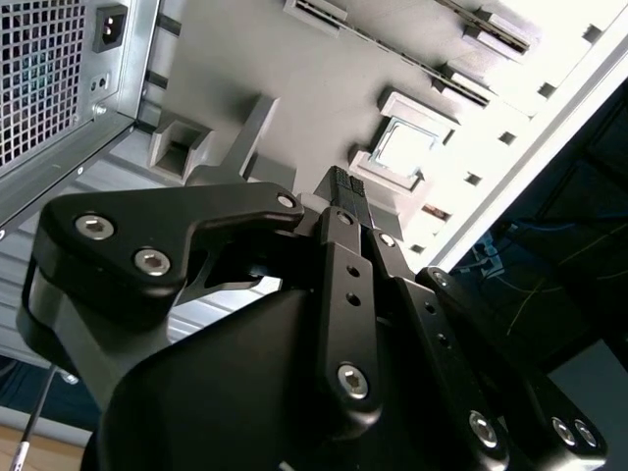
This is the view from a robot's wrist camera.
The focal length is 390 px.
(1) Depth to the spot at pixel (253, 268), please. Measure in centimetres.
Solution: 11.1 centimetres
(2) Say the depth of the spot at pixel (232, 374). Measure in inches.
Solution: 2.5 inches
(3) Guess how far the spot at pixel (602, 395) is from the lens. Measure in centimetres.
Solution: 143.9 centimetres
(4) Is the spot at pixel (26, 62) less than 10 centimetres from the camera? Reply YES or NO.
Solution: NO
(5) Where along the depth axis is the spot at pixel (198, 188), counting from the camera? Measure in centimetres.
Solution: 10.1 centimetres
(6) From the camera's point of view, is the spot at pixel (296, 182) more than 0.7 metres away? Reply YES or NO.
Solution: NO
